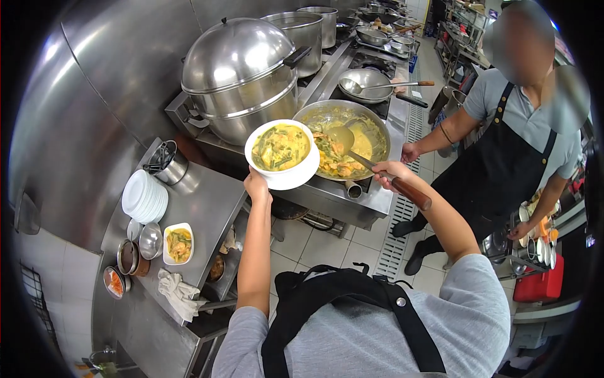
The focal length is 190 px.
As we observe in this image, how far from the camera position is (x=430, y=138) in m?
0.69

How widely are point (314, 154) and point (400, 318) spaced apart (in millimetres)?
427

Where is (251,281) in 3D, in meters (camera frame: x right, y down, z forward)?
(-0.114, 0.193, 0.365)

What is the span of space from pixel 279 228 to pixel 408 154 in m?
1.02

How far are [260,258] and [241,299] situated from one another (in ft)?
0.34

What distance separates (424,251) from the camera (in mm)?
1241

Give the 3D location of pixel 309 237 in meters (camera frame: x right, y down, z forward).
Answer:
(0.030, 0.362, 1.427)

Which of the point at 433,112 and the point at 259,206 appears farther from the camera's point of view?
the point at 433,112

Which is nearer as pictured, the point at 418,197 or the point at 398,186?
the point at 418,197

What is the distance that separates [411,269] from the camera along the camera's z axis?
1221mm

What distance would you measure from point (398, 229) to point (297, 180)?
1.23m

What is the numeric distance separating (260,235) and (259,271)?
0.270 ft

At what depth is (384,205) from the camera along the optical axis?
649 millimetres

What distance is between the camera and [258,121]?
2.131 feet

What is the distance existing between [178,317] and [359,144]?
958mm

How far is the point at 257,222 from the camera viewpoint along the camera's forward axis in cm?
42.7

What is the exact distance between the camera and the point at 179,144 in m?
0.83

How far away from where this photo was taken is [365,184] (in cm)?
68.5

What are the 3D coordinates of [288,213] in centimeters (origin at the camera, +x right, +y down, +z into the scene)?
(-11.9, 16.1, 128.6)

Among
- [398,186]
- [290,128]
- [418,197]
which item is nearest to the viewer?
[418,197]

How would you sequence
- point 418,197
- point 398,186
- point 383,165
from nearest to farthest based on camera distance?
1. point 418,197
2. point 398,186
3. point 383,165

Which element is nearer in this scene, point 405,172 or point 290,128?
point 405,172

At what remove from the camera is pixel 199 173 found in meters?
0.73
